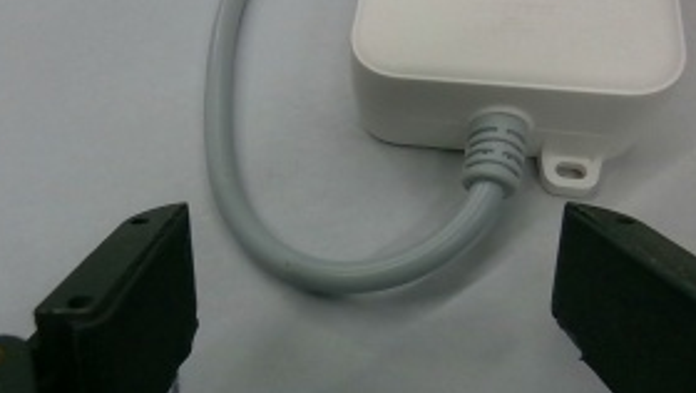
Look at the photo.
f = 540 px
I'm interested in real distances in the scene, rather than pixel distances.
distance from the spot at (677, 369) to the spot at (182, 307)? Round it.
=> 7 cm
What distance separates the spot at (640, 262) from the camera? Round it.
=> 8 cm
The spot at (607, 21) is how far from the camera? Round it.
=> 12 cm
What depth would a depth sensor at the camera report for the spot at (692, 118)? Round it.
=> 14 cm
Report the depth value at the spot at (458, 167). Round it.
=> 14 cm
Please give distance of the spot at (150, 277) from the spot at (640, 262). Round it.
=> 7 cm
What's the distance to the spot at (150, 277) from the camera position? Round it.
=> 8 cm
What is the depth value of the spot at (677, 369)? Round it.
=> 7 cm
